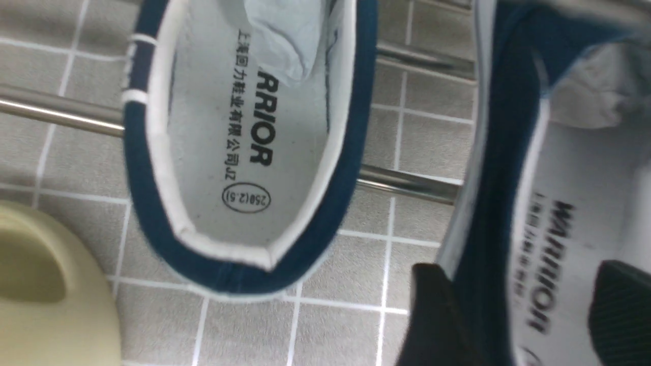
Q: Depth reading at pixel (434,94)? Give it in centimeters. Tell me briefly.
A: The z-distance from the camera to pixel (434,94) is 28.3 cm.
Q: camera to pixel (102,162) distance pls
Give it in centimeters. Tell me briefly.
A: Along the camera's viewing axis, pixel (102,162) is 24.7 cm out.
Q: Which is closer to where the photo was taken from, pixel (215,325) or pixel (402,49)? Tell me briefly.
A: Of pixel (215,325) and pixel (402,49), the one in front from the camera's view is pixel (215,325).
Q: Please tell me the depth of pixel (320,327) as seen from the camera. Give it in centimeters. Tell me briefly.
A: The depth of pixel (320,327) is 24.6 cm.
